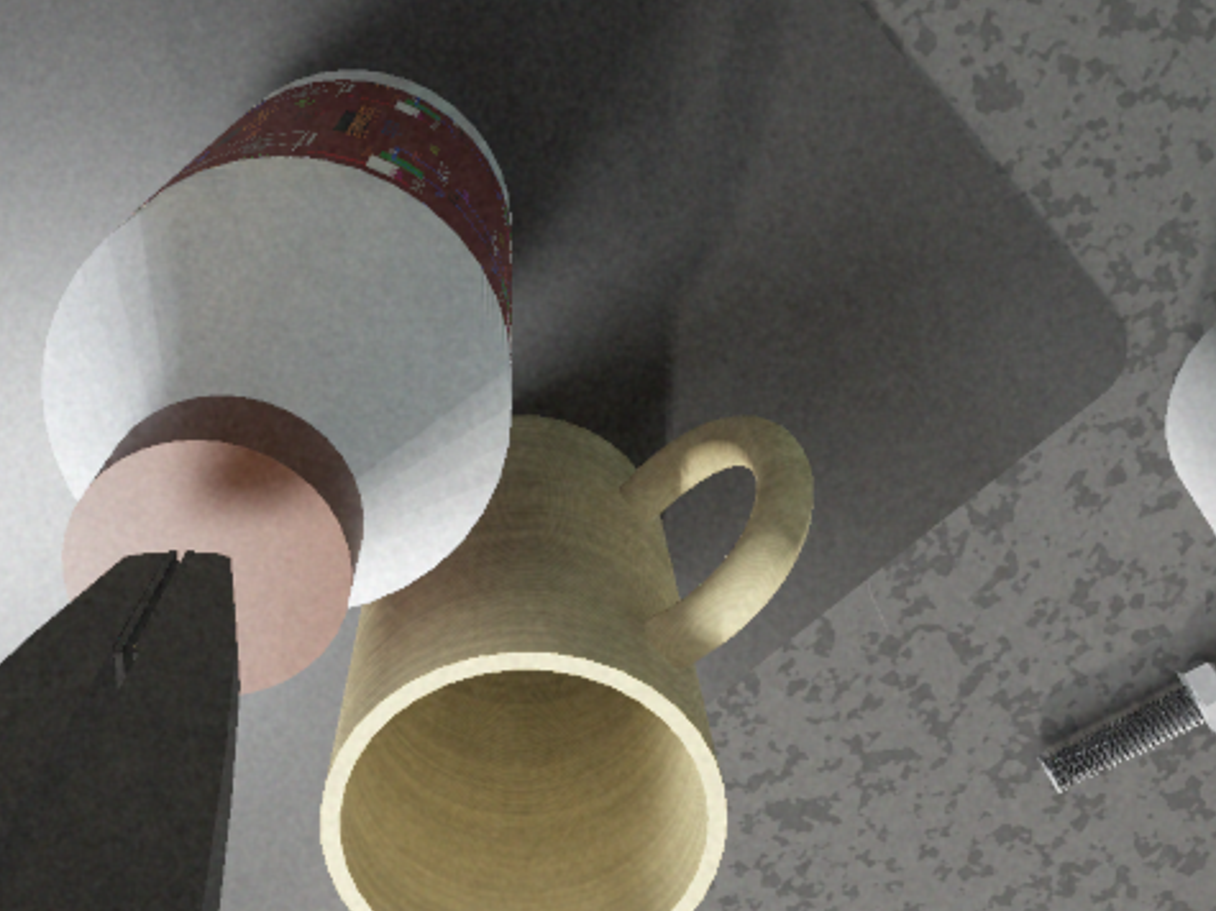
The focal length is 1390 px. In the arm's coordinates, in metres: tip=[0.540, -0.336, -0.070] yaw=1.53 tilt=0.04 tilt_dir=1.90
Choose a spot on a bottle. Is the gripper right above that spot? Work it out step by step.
Bottle: pixel (293, 362)
Spot straight below the gripper: (199, 537)
Offset right in the picture ≈ 0.007 m
Offset up in the picture ≈ 0.011 m
Picture right, in the arm's axes = (cos(yaw), sin(yaw)) = (cos(1.53), sin(1.53)) = (0.041, 0.999)
Picture up, in the arm's axes = (-sin(yaw), cos(yaw)) = (-0.999, 0.041)
Move = offset right * picture right + offset up * picture up = 0.007 * (0.041, 0.999) + 0.011 * (-0.999, 0.041) = (-0.011, 0.007) m
New position = tip + move = (0.540, -0.336) + (-0.011, 0.007) = (0.529, -0.329) m
Length of the move = sqrt((-0.011)^2 + 0.007^2) = 0.013 m
Lined up (within 0.02 m)? 0.013 < 0.02, so yes
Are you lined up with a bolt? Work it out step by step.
Bolt: pixel (1150, 725)
Spot straight below the gripper: (199, 537)
Offset right in the picture ≈ 0.184 m
Offset up in the picture ≈ -0.124 m
Picture right, in the arm's axes = (cos(yaw), sin(yaw)) = (cos(1.53), sin(1.53)) = (0.041, 0.999)
Picture up, in the arm's axes = (-sin(yaw), cos(yaw)) = (-0.999, 0.041)
Move = offset right * picture right + offset up * picture up = 0.184 * (0.041, 0.999) + (-0.124) * (-0.999, 0.041) = (0.131, 0.179) m
New position = tip + move = (0.540, -0.336) + (0.131, 0.179) = (0.671, -0.157) m
Length of the move = sqrt(0.131^2 + 0.179^2) = 0.222 m
Lined up (within 0.02 m)? 0.222 >= 0.02, so no
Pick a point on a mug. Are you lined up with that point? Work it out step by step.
Mug: pixel (551, 766)
Spot straight below the gripper: (199, 537)
Offset right in the picture ≈ 0.040 m
Offset up in the picture ≈ -0.108 m
Picture right, in the arm's axes = (cos(yaw), sin(yaw)) = (cos(1.53), sin(1.53)) = (0.041, 0.999)
Picture up, in the arm's axes = (-sin(yaw), cos(yaw)) = (-0.999, 0.041)
Move = offset right * picture right + offset up * picture up = 0.040 * (0.041, 0.999) + (-0.108) * (-0.999, 0.041) = (0.110, 0.036) m
New position = tip + move = (0.540, -0.336) + (0.110, 0.036) = (0.650, -0.300) m
Length of the move = sqrt(0.110^2 + 0.036^2) = 0.116 m
Lined up (within 0.02 m)? 0.116 >= 0.02, so no
